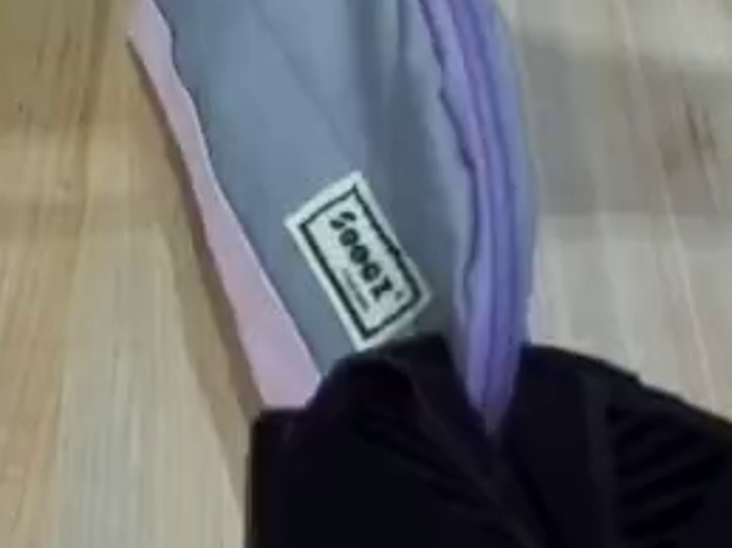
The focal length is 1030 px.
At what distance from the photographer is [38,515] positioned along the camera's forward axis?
255 mm

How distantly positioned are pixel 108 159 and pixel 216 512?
12.1 centimetres

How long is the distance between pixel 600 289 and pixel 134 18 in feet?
0.556

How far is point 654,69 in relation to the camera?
37.6cm

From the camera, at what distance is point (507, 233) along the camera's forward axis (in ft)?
0.596

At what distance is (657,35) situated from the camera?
0.386 meters

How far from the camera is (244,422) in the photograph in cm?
27.9

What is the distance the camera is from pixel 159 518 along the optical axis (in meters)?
0.260

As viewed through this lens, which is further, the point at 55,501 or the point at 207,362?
the point at 207,362

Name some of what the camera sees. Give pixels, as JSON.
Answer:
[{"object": "small outlined label", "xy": [357, 266]}]

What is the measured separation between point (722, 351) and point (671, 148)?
76mm

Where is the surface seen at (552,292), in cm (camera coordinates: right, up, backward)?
(5.5, -0.6, -31.8)

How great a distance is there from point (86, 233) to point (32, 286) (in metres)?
0.024

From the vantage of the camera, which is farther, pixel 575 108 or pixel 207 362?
pixel 575 108

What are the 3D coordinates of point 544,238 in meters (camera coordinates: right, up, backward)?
(0.054, 0.011, -0.328)

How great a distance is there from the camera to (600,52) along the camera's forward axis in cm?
37.8

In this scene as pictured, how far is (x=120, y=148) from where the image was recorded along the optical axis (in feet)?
1.059
